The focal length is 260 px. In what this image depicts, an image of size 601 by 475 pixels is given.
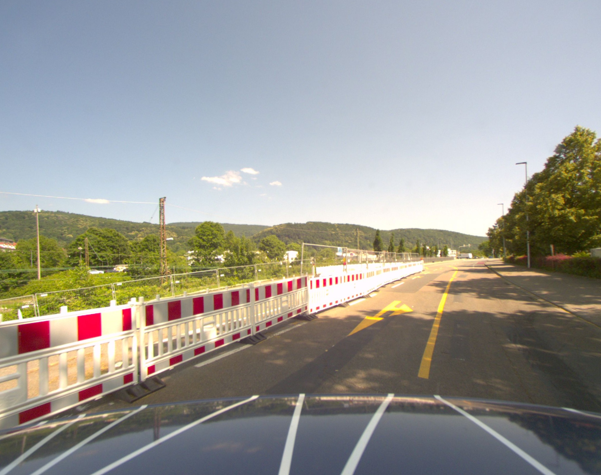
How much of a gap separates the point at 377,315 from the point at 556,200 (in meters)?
22.1

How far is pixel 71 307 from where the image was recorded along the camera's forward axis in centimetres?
1838

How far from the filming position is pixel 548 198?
925 inches

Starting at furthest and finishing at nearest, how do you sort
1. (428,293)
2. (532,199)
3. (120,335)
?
(532,199)
(428,293)
(120,335)

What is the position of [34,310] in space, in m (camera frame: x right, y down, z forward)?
(-17.39, 4.81, 16.93)

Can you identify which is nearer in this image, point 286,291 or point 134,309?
point 286,291

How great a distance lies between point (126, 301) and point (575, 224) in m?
35.4

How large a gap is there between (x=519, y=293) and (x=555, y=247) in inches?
593

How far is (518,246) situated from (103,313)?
44.5 m

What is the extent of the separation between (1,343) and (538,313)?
2211 centimetres

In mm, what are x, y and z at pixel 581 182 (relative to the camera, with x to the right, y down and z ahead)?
(22752, -4344, 21602)

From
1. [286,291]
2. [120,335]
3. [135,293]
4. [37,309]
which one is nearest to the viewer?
[120,335]

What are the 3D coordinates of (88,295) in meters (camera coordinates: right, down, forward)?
(-15.97, 4.44, 19.60)

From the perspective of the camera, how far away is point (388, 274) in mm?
15360

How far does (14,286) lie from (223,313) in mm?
93482

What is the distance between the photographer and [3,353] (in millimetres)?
2061

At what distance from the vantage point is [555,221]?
860 inches

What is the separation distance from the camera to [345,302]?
8589 mm

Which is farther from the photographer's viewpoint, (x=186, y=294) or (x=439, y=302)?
(x=186, y=294)

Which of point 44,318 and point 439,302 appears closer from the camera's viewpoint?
point 439,302

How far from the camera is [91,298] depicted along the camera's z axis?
63.3 ft

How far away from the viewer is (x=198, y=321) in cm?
377

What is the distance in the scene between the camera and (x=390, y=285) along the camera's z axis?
51.2 ft
